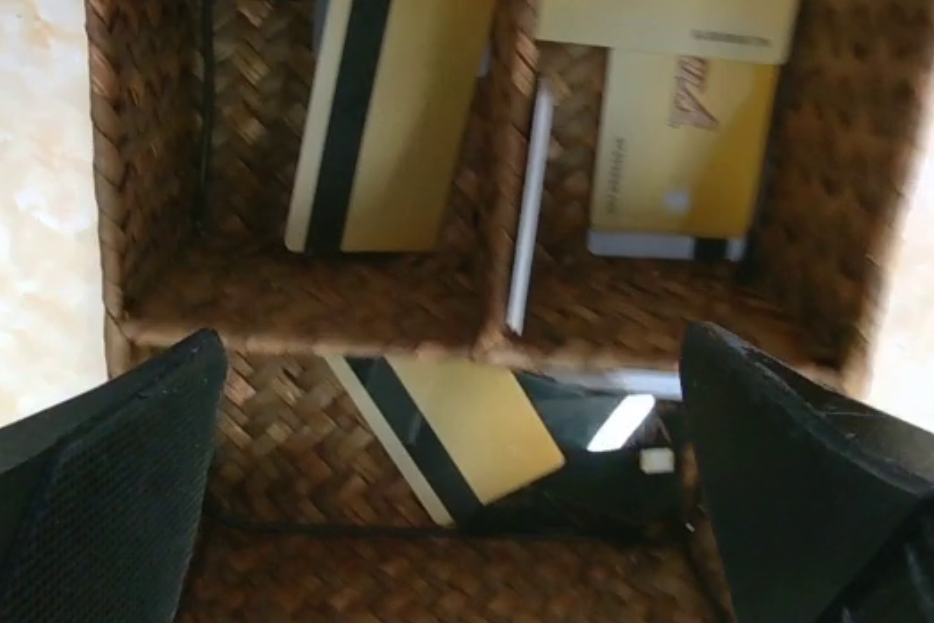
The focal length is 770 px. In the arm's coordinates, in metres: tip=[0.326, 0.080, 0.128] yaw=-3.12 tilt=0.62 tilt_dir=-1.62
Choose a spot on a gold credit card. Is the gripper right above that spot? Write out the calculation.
Gold credit card: pixel (404, 20)
Where the gripper would land: (440, 219)
Error right in the image ≈ -0.011 m
Error up in the image ≈ 0.062 m
Image right, in the arm's axes = (cos(yaw), sin(yaw)) = (cos(-3.12), sin(-3.12)) = (-1.000, -0.022)
Image up, in the arm's axes = (-sin(yaw), cos(yaw)) = (0.022, -1.000)
Move = error right * image right + error up * image up = -0.011 * (-1.000, -0.022) + 0.062 * (0.022, -1.000) = (0.012, -0.062) m
Goal = tip + move = (0.326, 0.080) + (0.012, -0.062) = (0.338, 0.018) m
Distance to move = sqrt(0.012^2 + (-0.062)^2) = 0.063 m
Lined up (within 0.02 m)? 0.063 >= 0.02, so no
